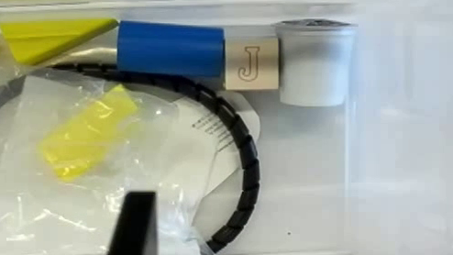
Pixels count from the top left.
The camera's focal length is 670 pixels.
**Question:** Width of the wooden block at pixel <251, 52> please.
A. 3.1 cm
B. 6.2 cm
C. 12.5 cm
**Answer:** A

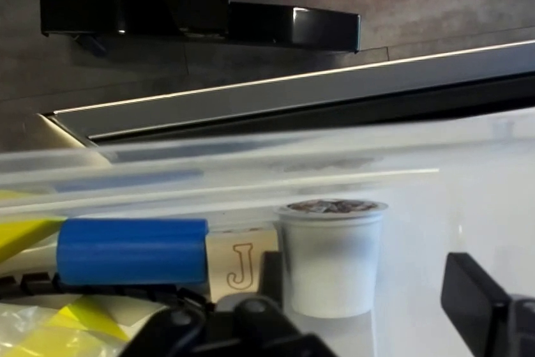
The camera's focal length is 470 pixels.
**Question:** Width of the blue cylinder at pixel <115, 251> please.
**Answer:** 2.9 cm

